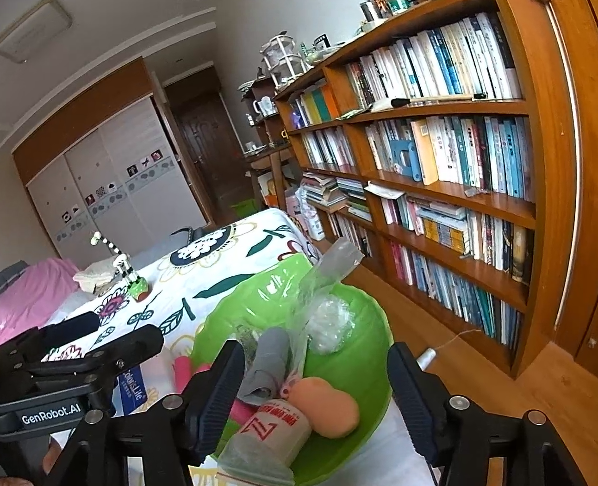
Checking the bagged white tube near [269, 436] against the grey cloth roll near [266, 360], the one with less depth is the bagged white tube.
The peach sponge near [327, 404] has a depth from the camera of 16 cm.
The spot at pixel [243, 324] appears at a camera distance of 28 cm.
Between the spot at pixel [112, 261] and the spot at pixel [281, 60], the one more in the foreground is the spot at pixel [281, 60].
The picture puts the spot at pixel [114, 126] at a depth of 292 cm.
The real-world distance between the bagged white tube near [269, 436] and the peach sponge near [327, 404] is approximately 5 cm.
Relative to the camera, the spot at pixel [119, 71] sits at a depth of 268 cm.
